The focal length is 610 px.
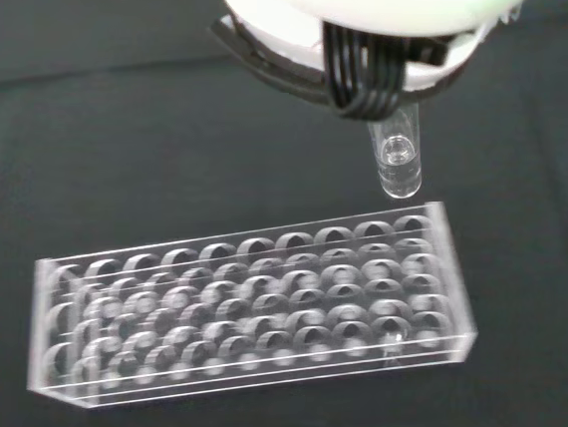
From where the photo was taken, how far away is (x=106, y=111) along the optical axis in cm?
51.9

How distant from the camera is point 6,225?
1.594 feet

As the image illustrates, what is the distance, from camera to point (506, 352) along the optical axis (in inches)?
15.33

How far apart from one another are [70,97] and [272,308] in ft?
0.875

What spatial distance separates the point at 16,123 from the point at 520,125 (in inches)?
16.23

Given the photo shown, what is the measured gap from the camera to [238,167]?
477mm

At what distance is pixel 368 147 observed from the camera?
18.42 inches

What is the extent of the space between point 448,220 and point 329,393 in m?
0.147

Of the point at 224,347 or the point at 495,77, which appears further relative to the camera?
the point at 495,77

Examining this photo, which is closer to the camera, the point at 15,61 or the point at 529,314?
the point at 529,314

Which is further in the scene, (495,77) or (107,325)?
(495,77)

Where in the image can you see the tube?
(397, 160)

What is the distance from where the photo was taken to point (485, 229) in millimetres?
426

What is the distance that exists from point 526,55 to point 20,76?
432mm

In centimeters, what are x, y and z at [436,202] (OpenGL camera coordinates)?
(11.1, 0.8, -44.0)

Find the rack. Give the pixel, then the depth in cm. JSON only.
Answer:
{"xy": [249, 299], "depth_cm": 42.6}

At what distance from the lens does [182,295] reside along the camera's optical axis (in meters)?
0.433

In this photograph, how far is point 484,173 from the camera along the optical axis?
444mm

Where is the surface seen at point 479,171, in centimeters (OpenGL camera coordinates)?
(14.3, 3.1, -44.6)
